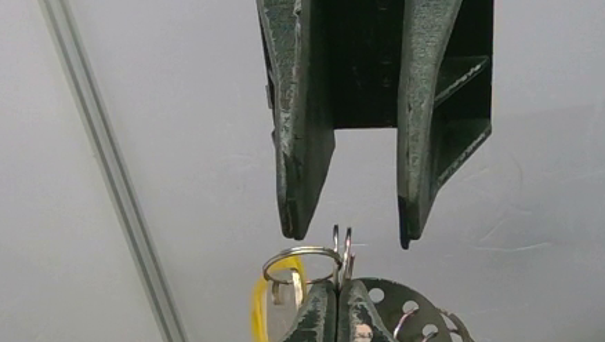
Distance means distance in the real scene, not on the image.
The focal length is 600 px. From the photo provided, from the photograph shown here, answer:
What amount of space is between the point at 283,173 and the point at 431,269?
725 mm

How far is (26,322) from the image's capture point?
0.803 meters

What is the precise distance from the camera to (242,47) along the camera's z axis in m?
0.852

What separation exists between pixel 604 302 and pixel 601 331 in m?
0.045

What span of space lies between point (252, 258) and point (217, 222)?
0.257 feet

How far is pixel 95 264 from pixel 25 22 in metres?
0.361

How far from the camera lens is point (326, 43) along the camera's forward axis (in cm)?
19.8

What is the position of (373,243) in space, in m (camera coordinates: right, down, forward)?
(0.104, 0.106, 0.860)

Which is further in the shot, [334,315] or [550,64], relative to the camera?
[550,64]

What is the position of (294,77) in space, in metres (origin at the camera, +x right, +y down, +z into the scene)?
(-0.002, -0.025, 0.163)

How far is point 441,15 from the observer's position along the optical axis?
6.19 inches

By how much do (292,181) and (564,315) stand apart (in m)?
0.753

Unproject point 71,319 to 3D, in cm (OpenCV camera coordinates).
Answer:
(-33.1, 21.5, 86.7)

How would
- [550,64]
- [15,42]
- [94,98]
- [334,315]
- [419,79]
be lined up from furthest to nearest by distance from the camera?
1. [94,98]
2. [15,42]
3. [550,64]
4. [419,79]
5. [334,315]

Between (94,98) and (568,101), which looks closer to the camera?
(568,101)

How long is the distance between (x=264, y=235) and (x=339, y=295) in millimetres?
799

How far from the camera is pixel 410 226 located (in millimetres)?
145

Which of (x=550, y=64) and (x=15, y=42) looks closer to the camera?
(x=550, y=64)

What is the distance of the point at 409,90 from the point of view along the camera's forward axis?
15.1cm

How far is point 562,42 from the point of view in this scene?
2.278ft

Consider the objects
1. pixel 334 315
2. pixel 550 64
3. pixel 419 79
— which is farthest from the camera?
pixel 550 64

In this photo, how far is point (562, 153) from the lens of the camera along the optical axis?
728mm

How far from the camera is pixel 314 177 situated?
168 mm
